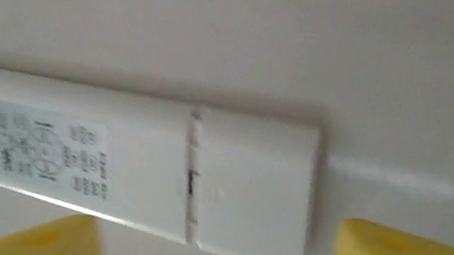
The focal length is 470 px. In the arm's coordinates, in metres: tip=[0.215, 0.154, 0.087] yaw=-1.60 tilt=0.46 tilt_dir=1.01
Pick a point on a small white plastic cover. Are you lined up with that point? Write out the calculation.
Small white plastic cover: pixel (255, 161)
Spot straight below the gripper: (293, 136)
Error right in the picture ≈ -0.012 m
Error up in the picture ≈ -0.010 m
Picture right, in the arm's axes = (cos(yaw), sin(yaw)) = (cos(-1.60), sin(-1.60)) = (-0.029, -1.000)
Picture up, in the arm's axes = (-sin(yaw), cos(yaw)) = (1.000, -0.029)
Move = error right × picture right + error up × picture up = -0.012 × (-0.029, -1.000) + (-0.010) × (1.000, -0.029) = (-0.010, 0.012) m
Target = tip + move = (0.215, 0.154) + (-0.010, 0.012) = (0.205, 0.166) m
Length of the move = √((-0.010)² + 0.012²) = 0.016 m
Lined up (within 0.02 m)? 0.016 < 0.02, so yes
